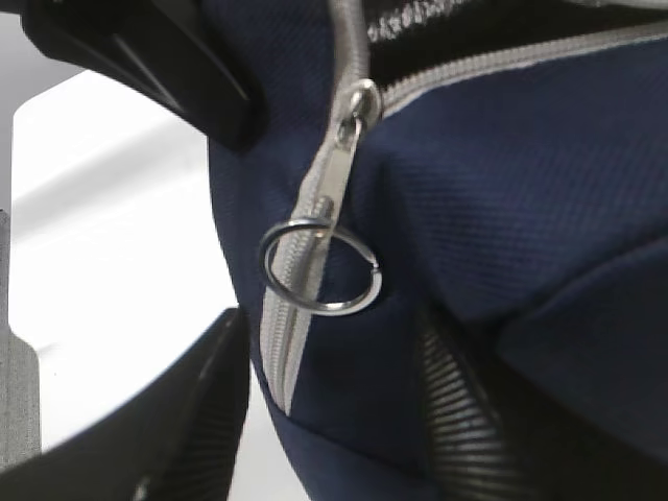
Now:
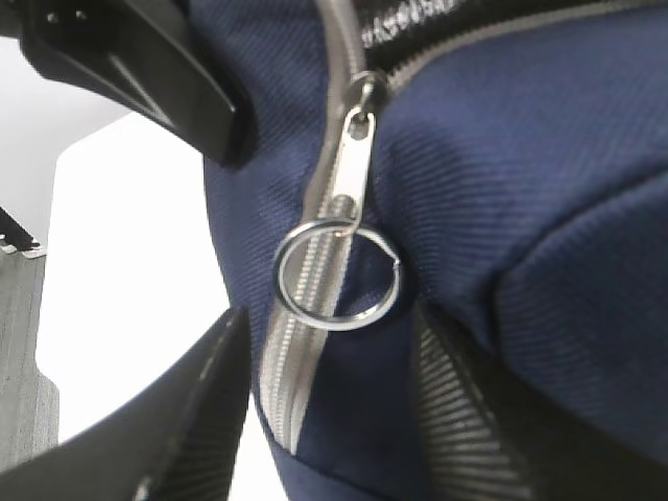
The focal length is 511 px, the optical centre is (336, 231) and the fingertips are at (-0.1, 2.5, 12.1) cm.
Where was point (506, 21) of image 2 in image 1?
[514, 48]
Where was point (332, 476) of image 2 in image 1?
[323, 436]
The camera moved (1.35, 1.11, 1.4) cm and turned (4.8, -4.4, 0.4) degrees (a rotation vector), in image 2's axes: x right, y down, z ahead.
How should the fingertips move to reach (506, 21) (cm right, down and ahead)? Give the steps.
In image 1: (514, 48)
Lens distortion: small
Without the rotation = (514, 48) rotated by (-4.8, 4.4, -0.4) degrees = (553, 89)
Shift in y = 89 - 21 = 68 px
Pixels from centre = 89 - 231 = -142 px
Depth = (focal length · move down - pixels from centre · move ahead) / shift = (511 · 1.11 - (-142) · 1.4) / 68 = (567.21 - (-198.8)) / 68 = 766.01 / 68 = 11.3 cm
Right of the camera = (x - centre x) · depth / focal length = (506 - 336) · 11.3 / 511 = 3.8 cm
Down from the camera = (y - centre y) · depth / focal length = (21 - 231) · 11.3 / 511 = -4.6 cm
Offset = (right, down, depth) - fingertips = (3.8, -4.6, 11.3) - (-0.1, 2.5, 12.1) = (3.9, -7.1, -0.8) cm
If I closed now, would that point be between the fingertips? no
